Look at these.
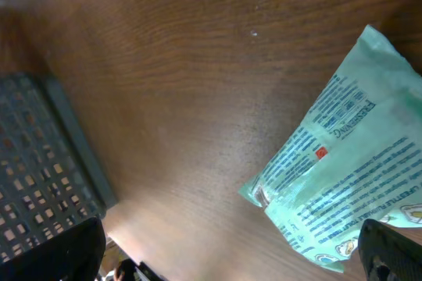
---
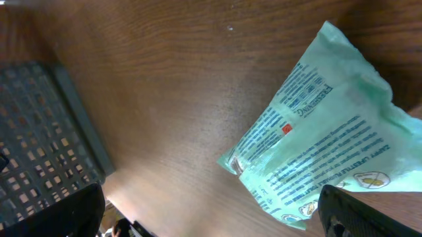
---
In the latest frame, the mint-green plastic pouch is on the right.
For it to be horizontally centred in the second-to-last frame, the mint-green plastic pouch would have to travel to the left.
